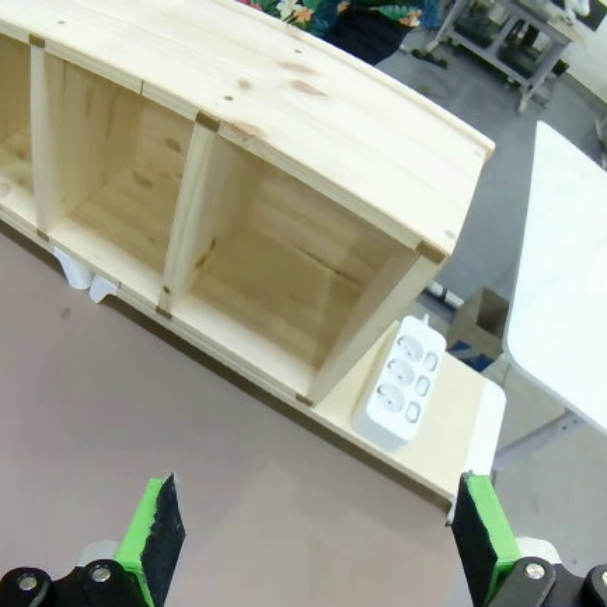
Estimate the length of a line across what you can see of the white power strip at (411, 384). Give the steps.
Real size ~ 7.4 cm
Edge pixels: (377, 368), (430, 394)
Apparent size = sqrt((430 - 377)**2 + (394 - 368)**2) = 59 px
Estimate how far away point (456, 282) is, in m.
2.36
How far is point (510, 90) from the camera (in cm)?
408.0
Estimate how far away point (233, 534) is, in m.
0.54
